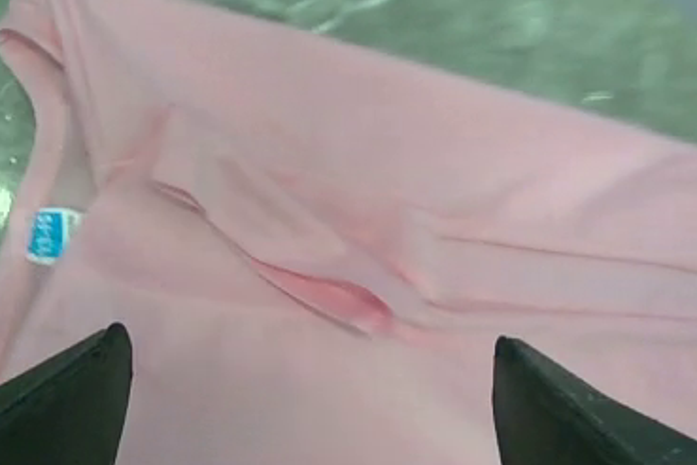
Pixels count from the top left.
Is the size label right of the gripper or left of it?
The size label lies to the gripper's left.
Question for the scene: gripper goes 20 cm ahead in its facing direction — is the size label still beyond it?
no
What's the distance to the pink cloth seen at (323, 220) from the camera position? [cm]
The depth of the pink cloth is 37.5 cm.
